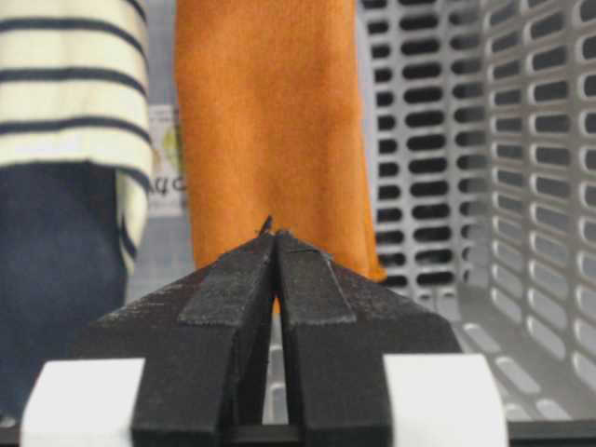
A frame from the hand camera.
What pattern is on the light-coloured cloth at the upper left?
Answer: Dark horizontal stripes
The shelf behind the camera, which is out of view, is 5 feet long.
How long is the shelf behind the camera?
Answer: The shelf behind the camera is 5 feet long.
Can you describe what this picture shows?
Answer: A dark gripper with white parts reaches toward an orange cloth, with other fabric on the left and a grey perforated plastic basket on the right.
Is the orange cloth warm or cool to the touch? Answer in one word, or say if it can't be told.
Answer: Unknown
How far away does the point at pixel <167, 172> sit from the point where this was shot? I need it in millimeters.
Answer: approx. 285 mm
